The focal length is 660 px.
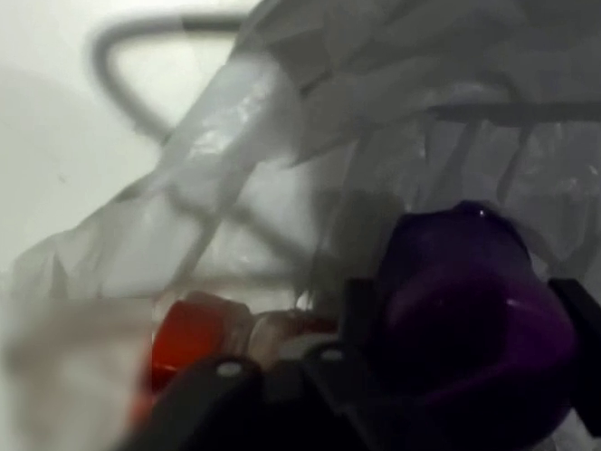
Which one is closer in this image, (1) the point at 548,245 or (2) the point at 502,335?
(2) the point at 502,335

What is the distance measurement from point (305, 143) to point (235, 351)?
0.058 m

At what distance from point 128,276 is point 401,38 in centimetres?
10.2

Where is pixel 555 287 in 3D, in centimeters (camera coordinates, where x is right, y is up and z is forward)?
(6.4, -1.5, 16.2)

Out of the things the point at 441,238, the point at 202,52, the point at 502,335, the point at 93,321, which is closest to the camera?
the point at 502,335

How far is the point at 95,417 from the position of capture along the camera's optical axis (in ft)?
0.700

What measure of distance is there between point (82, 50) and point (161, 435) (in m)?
0.119

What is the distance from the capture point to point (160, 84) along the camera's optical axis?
7.23 inches

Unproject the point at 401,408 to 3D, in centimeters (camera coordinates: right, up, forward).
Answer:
(1.5, -2.8, 9.9)

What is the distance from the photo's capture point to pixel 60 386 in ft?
0.699

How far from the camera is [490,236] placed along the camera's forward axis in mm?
160

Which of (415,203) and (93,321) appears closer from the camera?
(415,203)

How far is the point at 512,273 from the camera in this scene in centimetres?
14.1

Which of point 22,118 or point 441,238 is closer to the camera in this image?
point 441,238

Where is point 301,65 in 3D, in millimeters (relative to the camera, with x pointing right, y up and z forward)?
(1, 42, 175)

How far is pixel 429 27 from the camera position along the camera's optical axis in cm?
16.8

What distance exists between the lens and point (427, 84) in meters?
0.173

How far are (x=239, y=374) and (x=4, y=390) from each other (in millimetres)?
135

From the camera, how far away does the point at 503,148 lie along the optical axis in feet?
0.581

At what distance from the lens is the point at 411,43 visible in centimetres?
17.0

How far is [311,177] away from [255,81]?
0.097 feet

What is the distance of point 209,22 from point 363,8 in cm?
4.1

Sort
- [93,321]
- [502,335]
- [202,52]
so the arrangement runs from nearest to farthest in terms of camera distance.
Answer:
[502,335]
[202,52]
[93,321]
